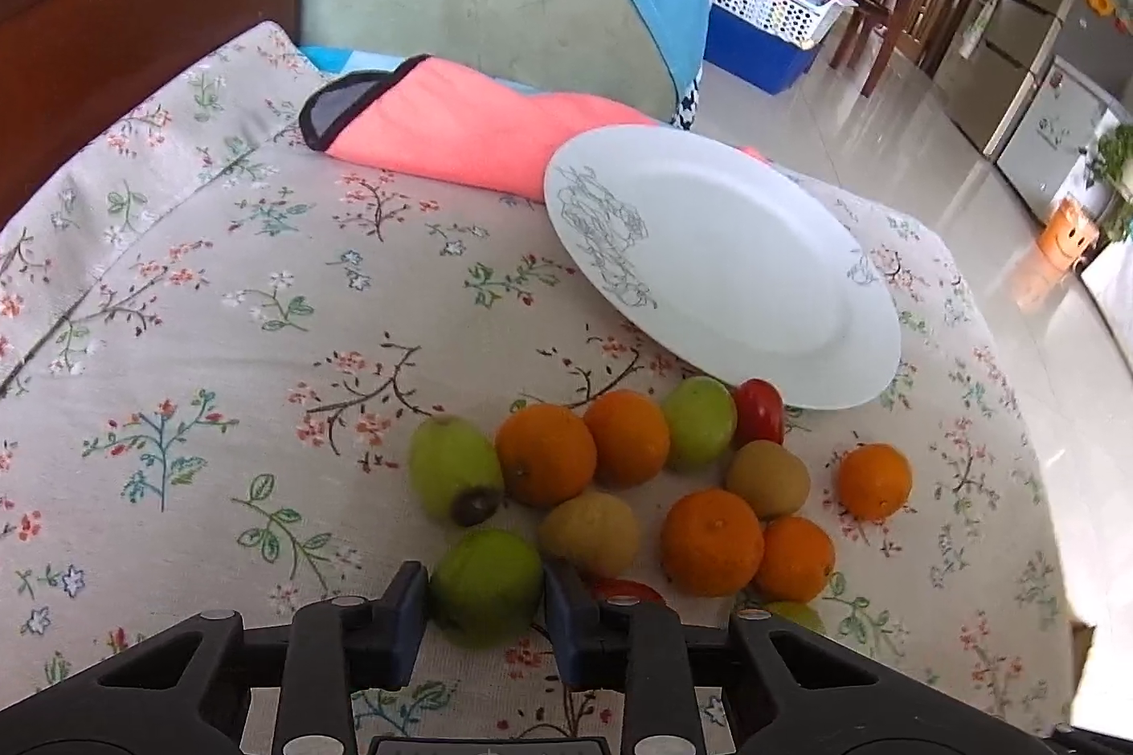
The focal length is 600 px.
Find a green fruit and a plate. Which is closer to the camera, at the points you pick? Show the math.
Green fruit: at (456, 476), depth ≈ 16.9 cm
Plate: at (711, 251), depth ≈ 28.0 cm
Compare the depths: 16.9 < 28.0
Answer: green fruit
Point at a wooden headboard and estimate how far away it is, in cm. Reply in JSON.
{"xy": [55, 19], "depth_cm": 16.7}
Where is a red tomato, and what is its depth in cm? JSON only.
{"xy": [760, 407], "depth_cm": 20.1}
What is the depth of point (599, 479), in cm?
19.2
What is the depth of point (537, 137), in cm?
29.2
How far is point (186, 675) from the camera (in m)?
0.072
